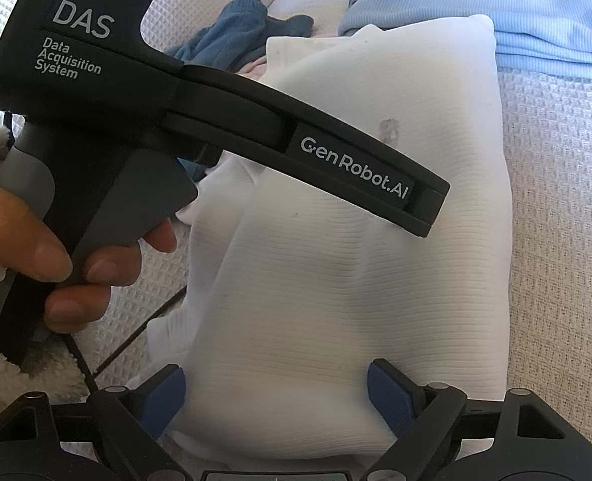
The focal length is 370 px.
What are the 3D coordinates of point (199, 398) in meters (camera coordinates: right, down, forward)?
(-0.040, 0.065, 0.143)

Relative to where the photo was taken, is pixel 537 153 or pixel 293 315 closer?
pixel 293 315

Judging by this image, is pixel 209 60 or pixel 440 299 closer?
pixel 440 299

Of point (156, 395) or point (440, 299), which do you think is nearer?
point (156, 395)

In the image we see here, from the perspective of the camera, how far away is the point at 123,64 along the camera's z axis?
8.0 centimetres

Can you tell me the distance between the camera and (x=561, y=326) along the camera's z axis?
0.455ft

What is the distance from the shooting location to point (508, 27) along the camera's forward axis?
19.0 centimetres

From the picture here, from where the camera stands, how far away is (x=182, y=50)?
355 millimetres

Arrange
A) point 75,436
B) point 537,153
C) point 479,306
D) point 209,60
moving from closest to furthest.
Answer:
point 75,436 → point 479,306 → point 537,153 → point 209,60

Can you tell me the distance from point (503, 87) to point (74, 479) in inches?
11.14

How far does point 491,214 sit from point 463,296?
0.04 m

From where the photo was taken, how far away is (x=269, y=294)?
15.7 centimetres

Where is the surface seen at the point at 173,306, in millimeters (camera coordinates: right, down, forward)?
(-88, 46, 259)

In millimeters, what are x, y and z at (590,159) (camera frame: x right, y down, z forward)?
(177, -54, 172)

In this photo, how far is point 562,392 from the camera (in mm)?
122

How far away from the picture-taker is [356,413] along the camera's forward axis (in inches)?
5.11

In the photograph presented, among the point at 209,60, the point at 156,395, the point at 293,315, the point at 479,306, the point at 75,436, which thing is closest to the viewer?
the point at 75,436

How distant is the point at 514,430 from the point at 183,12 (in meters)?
0.55

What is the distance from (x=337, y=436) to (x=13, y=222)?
0.13m

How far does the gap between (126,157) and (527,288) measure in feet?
0.58

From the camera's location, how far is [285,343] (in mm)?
149

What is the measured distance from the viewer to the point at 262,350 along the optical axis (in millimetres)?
149

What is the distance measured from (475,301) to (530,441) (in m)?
0.07
